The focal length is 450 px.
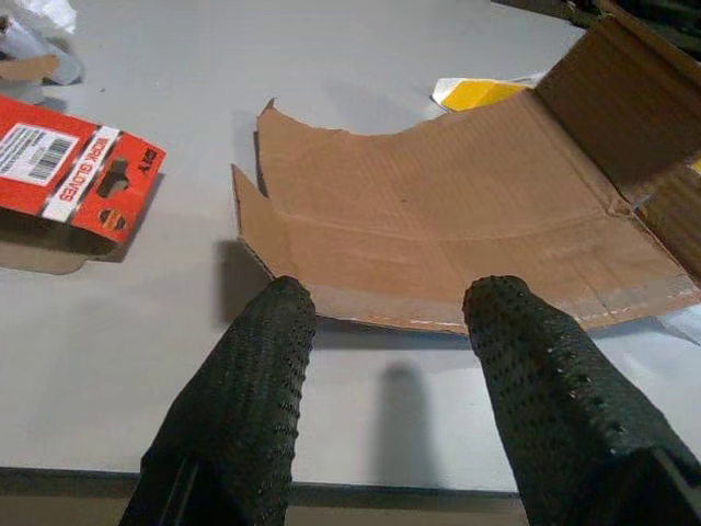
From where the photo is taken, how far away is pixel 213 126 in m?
0.215

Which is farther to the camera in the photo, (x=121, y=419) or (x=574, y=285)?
(x=574, y=285)

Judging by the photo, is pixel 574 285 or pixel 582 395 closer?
pixel 582 395

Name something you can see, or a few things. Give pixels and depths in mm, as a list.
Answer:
- red card pack (72,175): 147 mm

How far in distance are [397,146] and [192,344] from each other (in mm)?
153

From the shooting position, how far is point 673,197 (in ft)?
0.592

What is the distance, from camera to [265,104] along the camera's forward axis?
24.2 centimetres

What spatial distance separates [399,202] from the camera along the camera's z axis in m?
0.204

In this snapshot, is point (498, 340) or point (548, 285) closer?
point (498, 340)

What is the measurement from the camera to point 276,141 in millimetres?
211

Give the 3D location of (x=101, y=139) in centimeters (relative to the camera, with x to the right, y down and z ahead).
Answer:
(-9.3, -4.5, 16.4)

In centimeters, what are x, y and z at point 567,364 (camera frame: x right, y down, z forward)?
(3.2, 1.5, 6.6)

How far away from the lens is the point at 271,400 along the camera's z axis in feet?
0.215

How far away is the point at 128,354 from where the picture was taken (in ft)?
0.403

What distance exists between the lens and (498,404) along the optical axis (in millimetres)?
85

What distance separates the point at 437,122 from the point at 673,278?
143mm

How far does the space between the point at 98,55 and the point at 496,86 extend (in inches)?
9.33

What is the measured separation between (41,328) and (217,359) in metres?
0.083
